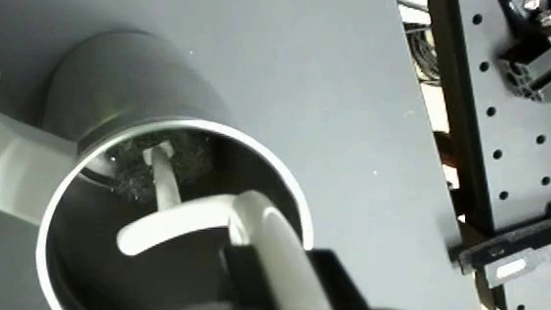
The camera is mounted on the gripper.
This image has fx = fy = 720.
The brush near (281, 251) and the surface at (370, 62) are thirty-two centimetres apart.
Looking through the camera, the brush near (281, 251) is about sixteen centimetres away.
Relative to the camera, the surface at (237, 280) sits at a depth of fifteen centimetres.
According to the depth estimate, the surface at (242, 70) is forty-five centimetres from the camera.
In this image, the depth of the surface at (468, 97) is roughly forty-nine centimetres.
